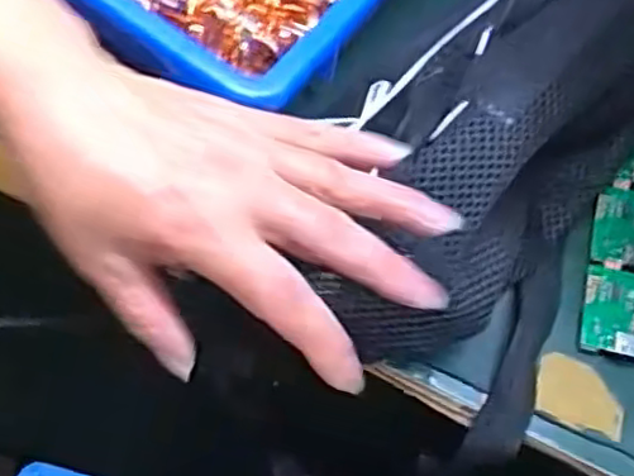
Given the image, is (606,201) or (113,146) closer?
(113,146)

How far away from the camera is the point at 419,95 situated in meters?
0.375

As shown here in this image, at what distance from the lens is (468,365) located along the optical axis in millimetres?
380

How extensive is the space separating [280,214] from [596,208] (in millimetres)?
208

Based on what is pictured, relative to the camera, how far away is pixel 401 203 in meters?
0.299

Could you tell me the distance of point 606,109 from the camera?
390 millimetres

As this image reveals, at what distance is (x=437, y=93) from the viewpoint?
0.375 metres

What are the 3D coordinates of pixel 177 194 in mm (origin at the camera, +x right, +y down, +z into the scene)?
(-47, -15, 270)

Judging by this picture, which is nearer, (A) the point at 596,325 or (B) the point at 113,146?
(B) the point at 113,146

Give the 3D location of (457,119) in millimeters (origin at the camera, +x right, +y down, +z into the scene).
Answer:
(64, -54, 365)

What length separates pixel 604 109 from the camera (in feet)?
1.278

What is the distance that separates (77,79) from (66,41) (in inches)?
0.62

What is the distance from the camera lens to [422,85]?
37.6cm

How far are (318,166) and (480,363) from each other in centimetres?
14.2

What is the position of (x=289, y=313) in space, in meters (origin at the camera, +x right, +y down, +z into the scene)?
(-0.009, 0.025, 0.270)

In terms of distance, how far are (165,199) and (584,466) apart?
234mm

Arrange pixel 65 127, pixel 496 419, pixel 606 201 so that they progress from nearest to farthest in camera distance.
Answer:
1. pixel 65 127
2. pixel 496 419
3. pixel 606 201

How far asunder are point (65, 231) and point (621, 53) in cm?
26.9

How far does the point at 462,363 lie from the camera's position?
380 millimetres

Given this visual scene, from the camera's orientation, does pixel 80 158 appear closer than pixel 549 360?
Yes

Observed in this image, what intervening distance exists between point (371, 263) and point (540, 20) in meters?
0.172

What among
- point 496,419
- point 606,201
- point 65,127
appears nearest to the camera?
point 65,127

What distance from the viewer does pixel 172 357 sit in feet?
1.006
